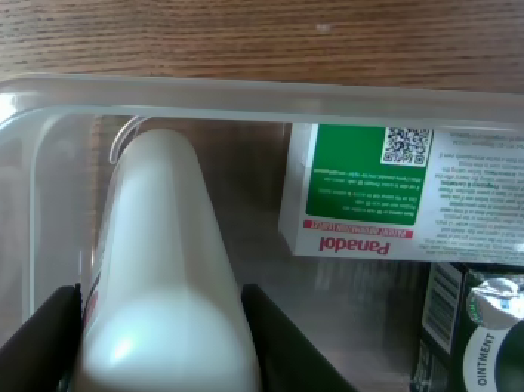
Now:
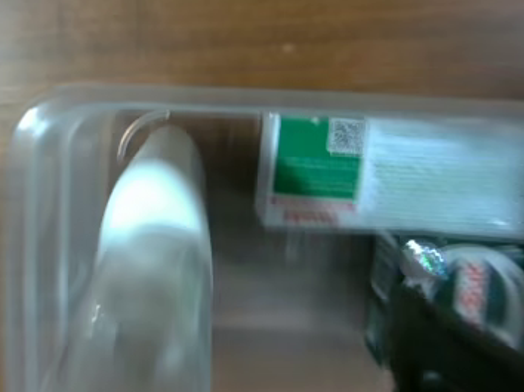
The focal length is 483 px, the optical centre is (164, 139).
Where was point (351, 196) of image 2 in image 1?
[408, 220]
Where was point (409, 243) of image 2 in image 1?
[479, 279]
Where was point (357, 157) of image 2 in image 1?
[418, 172]
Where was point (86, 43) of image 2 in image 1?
[67, 20]
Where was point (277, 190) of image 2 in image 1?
[312, 211]
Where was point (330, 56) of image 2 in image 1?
[377, 38]
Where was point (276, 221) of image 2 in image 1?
[309, 249]
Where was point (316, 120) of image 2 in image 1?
[365, 125]
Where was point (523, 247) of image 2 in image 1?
out of view
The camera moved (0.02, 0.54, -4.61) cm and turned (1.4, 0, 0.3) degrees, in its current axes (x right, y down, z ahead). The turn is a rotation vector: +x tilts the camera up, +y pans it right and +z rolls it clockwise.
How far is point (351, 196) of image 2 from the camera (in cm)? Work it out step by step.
Same point in image 1: (408, 220)
Lens distortion: small
Corrected for the turn = (408, 220) rotated by (-1.4, 0, -0.3) degrees = (410, 231)
Disparity in x = 410 - 351 = 59 px
Pixels from centre = 410 - 164 = 246 px
Depth = (focal length * move right - pixels from centre * move ahead) / disparity = (483 * 0.02 - 246 * (-4.61)) / 59 = (9.66 - (-1134.06)) / 59 = 1143.72 / 59 = 19.4 cm
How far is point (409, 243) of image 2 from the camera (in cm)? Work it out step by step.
Same point in image 1: (479, 279)
Lens distortion: small
Corrected for the turn = (479, 279) rotated by (-1.4, 0, -0.3) degrees = (482, 290)
Disparity in x = 482 - 409 = 73 px
Pixels from centre = 482 - 164 = 318 px
Depth = (focal length * move right - pixels from centre * move ahead) / disparity = (483 * 0.02 - 318 * (-4.61)) / 73 = (9.66 - (-1465.98)) / 73 = 1475.64 / 73 = 20.2 cm
